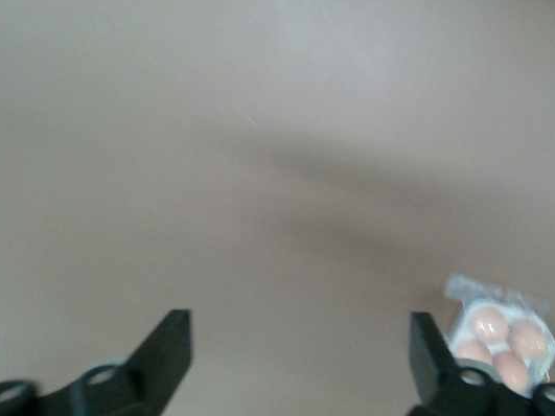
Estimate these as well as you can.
From this photo, how wide is the brown egg seen at column 487, row 322? Use a full sentence.
Answer: Width-wise, the brown egg seen at column 487, row 322 comes in at 41 millimeters.
please estimate depth for the brown egg seen at column 487, row 322
Use a full sentence.
Answer: The camera sees the brown egg seen at column 487, row 322 at a depth of 483 millimeters.
